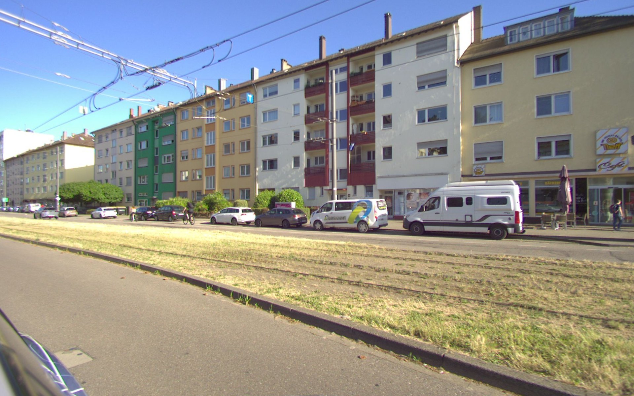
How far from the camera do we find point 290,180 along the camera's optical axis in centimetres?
3545

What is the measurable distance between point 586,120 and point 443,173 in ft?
30.5

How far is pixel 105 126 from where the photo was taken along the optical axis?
215 ft

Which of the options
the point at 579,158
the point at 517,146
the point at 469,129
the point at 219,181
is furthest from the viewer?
the point at 219,181

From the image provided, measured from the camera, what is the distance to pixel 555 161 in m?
22.5

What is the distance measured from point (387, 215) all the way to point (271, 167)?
19.5 meters

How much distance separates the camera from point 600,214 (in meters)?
21.4

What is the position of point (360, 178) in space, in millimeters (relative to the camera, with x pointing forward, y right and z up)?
(30581, 4521, 1653)

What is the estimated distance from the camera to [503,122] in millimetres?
24333

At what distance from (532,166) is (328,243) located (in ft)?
66.9

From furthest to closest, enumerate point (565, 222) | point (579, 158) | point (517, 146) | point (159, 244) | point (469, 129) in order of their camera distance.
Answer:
point (469, 129) → point (517, 146) → point (579, 158) → point (565, 222) → point (159, 244)

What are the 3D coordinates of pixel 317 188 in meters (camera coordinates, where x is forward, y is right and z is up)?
(33.35, 0.59, 0.84)

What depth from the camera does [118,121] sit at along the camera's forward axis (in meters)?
63.9

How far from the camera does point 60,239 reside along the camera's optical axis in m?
11.2

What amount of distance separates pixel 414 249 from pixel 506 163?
19.3 metres

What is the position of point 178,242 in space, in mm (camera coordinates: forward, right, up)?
(10315, -4192, -1378)

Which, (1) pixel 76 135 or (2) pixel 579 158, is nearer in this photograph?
(2) pixel 579 158

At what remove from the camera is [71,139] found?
7461 centimetres

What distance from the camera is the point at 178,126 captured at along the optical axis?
48101mm

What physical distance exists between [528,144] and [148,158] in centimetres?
5106

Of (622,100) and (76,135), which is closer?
(622,100)

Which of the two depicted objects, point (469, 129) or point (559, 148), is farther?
point (469, 129)

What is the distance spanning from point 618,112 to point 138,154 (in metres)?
58.7
